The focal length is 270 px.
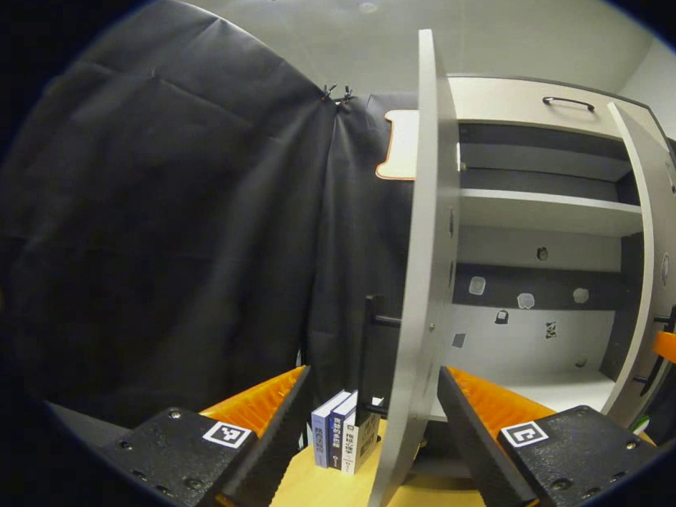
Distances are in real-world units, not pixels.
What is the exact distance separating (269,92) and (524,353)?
1.035 m

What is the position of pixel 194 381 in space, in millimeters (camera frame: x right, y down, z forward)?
(-331, 312, 452)

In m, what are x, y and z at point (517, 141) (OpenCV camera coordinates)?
(0.361, -0.272, 0.402)

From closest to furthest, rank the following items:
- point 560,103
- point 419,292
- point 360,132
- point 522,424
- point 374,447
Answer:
point 522,424 → point 419,292 → point 560,103 → point 374,447 → point 360,132

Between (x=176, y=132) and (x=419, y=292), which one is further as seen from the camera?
(x=176, y=132)

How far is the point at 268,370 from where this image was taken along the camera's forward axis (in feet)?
2.036

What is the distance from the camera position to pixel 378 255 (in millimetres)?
762

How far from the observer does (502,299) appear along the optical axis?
1.757 ft

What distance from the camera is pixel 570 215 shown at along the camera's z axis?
13.88 inches

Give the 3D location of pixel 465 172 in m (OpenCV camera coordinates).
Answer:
(0.342, -0.257, 0.623)

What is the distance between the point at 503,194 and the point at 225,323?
62.6 centimetres

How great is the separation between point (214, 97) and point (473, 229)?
2.414 ft

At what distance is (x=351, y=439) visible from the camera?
432 mm

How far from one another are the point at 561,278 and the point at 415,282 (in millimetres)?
587

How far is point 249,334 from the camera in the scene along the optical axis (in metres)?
0.585

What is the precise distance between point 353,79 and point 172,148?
0.867 metres

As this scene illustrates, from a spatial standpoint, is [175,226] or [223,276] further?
[223,276]

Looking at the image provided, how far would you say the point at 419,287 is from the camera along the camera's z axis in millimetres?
146

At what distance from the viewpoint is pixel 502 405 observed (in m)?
0.081

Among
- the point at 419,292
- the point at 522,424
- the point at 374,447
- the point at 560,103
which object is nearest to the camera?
the point at 522,424

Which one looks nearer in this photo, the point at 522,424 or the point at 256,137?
the point at 522,424

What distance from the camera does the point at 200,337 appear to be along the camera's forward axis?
48.0 centimetres

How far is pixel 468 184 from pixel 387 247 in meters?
0.310
